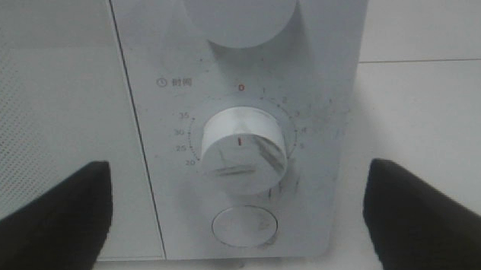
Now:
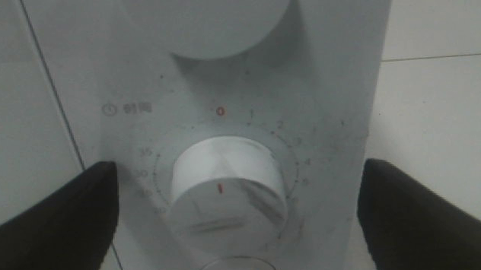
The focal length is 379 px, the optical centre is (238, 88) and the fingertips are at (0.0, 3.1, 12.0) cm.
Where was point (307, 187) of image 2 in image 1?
[302, 150]
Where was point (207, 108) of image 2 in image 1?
[231, 84]
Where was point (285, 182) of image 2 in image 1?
[286, 144]
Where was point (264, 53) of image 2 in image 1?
[275, 47]
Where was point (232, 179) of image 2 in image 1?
[249, 135]
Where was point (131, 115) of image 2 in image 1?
[176, 87]
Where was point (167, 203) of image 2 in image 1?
[196, 157]
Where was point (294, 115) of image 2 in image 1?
[294, 93]
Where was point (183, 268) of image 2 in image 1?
[203, 214]
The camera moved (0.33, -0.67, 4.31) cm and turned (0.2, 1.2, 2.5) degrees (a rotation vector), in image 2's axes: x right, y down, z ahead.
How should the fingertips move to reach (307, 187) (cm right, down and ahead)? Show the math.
In image 1: (302, 150)
Lens distortion: small
With the camera's turn undone = (302, 150) rotated by (-0.2, -1.2, -2.5) degrees = (297, 148)
Disparity in y = 148 - 187 = -39 px
Pixels from centre = 148 - 88 = 60 px
Depth = (focal length × move down - pixels from centre × move ahead) / disparity = (379 × (-0.67) - 60 × 4.31) / (-39) = (-253.93 - 258.6) / (-39) = -512.53 / (-39) = 13.1 cm
Right of the camera = (x - centre x) × depth / focal length = (307 - 238) × 13.1 / 379 = 2.4 cm
Down from the camera = (y - centre y) × depth / focal length = (187 - 88) × 13.1 / 379 = 3.4 cm
From the fingertips = (right, down, depth) - fingertips = (2.4, 3.4, 13.1) - (0.0, 3.1, 12.0) = (2.4, 0.3, 1.1) cm
Between the fingers? maybe
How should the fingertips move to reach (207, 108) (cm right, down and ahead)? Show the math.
In image 1: (231, 84)
Lens distortion: small
With the camera's turn undone = (231, 84) rotated by (-0.2, -1.2, -2.5) degrees = (223, 86)
Disparity in y = 86 - 108 = -22 px
Pixels from centre = 86 - 88 = -2 px
Depth = (focal length × move down - pixels from centre × move ahead) / disparity = (379 × (-0.67) - (-2) × 4.31) / (-22) = (-253.93 - (-8.62)) / (-22) = -245.31 / (-22) = 11.2 cm
Right of the camera = (x - centre x) × depth / focal length = (207 - 238) × 11.2 / 379 = -0.9 cm
Down from the camera = (y - centre y) × depth / focal length = (108 - 88) × 11.2 / 379 = 0.6 cm
From the fingertips = (right, down, depth) - fingertips = (-0.9, 0.6, 11.2) - (0.0, 3.1, 12.0) = (-0.9, -2.5, -0.8) cm
Between the fingers? no
